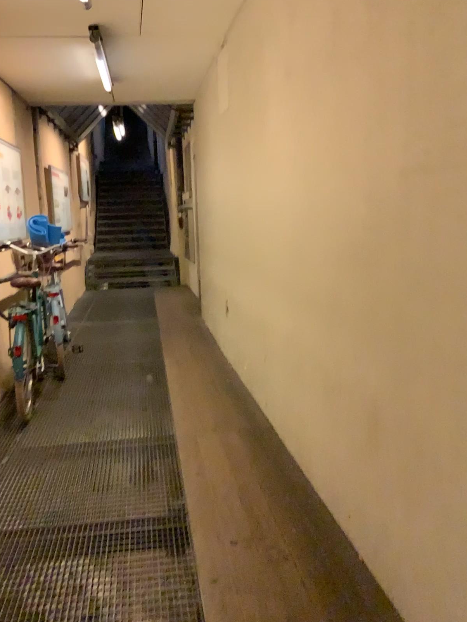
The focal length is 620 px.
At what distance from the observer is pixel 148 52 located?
183 inches

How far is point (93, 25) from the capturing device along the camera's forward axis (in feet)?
12.9

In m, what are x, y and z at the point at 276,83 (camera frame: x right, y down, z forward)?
(0.22, -1.17, 3.16)

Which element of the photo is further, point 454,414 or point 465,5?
point 454,414

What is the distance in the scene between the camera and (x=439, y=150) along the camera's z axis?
5.16ft

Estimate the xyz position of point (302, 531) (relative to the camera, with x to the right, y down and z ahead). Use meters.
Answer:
(0.28, 0.90, 2.55)

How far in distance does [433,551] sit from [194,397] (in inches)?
114

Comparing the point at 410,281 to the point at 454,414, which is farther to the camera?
the point at 410,281

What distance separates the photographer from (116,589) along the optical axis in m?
2.19

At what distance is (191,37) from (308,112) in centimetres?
206

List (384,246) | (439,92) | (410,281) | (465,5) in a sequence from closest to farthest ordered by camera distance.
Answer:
1. (465,5)
2. (439,92)
3. (410,281)
4. (384,246)

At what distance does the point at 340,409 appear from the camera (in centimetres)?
245

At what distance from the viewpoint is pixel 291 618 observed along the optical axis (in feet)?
6.63

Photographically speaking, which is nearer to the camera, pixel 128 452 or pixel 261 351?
pixel 128 452

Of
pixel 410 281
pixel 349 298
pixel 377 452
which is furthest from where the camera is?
pixel 349 298

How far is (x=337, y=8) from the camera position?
87.8 inches

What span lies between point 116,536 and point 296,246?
5.02ft

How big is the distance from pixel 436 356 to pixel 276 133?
6.36 ft

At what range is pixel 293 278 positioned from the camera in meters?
3.06

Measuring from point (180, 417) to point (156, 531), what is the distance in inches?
57.8

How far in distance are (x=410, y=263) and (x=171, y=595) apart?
1377 millimetres

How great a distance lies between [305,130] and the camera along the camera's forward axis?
272 cm

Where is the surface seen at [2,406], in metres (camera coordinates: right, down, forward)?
(-1.55, 0.64, 4.14)
